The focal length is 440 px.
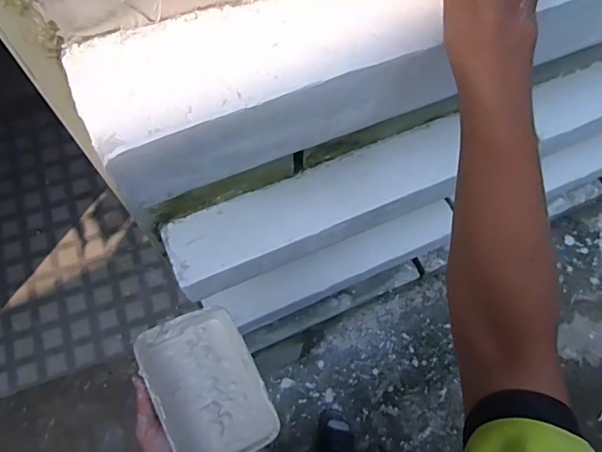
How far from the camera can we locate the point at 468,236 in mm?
330

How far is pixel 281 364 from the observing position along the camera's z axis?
1.49m

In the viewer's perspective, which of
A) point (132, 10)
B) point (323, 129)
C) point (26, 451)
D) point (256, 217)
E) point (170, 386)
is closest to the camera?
point (132, 10)

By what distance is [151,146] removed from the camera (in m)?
0.29

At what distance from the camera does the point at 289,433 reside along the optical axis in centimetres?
144.3

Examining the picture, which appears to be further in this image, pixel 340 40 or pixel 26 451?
pixel 26 451

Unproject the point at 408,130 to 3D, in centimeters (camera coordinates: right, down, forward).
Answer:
(15.5, -13.6, 63.6)

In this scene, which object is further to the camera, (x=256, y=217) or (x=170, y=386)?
(x=256, y=217)

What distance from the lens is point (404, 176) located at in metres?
0.60

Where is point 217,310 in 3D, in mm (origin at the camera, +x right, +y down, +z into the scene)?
(-101, 102, 531)

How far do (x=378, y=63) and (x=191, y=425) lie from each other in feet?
1.37

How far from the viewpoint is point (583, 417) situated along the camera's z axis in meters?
1.52

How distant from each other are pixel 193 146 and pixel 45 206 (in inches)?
69.44

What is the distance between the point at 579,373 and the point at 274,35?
175.8cm

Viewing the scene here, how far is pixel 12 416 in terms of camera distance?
1.43 m

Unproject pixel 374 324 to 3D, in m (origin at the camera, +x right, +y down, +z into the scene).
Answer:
(0.269, 0.361, 1.600)

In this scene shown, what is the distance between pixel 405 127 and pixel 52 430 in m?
1.48

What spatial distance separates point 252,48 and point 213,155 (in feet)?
0.27

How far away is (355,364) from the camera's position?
154.4cm

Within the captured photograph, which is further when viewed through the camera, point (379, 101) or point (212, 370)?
point (212, 370)

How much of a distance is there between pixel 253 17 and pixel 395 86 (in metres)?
0.12

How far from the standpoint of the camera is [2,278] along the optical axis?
5.367 feet

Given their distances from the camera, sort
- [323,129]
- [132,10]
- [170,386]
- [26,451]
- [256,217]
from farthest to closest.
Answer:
[26,451] → [256,217] → [170,386] → [323,129] → [132,10]
